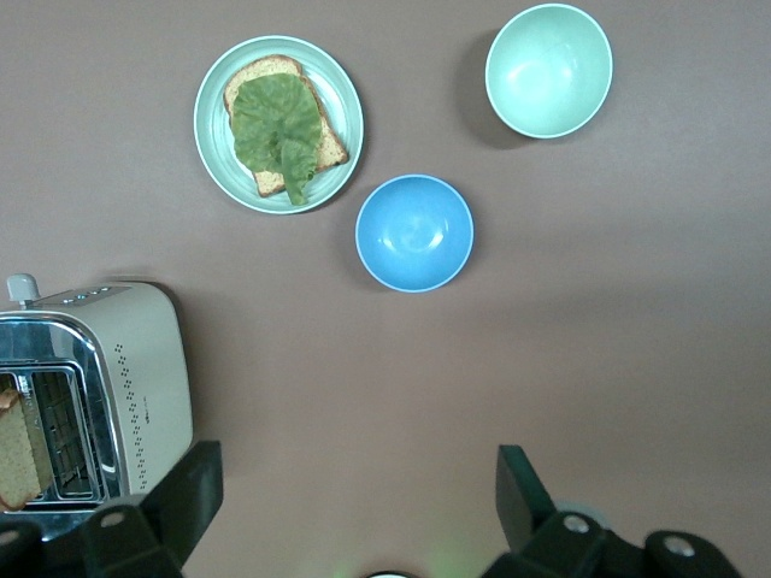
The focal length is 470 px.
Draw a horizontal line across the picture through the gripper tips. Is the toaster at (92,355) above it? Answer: yes
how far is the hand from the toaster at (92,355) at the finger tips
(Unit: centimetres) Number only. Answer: 39.2
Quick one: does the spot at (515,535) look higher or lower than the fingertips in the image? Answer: lower
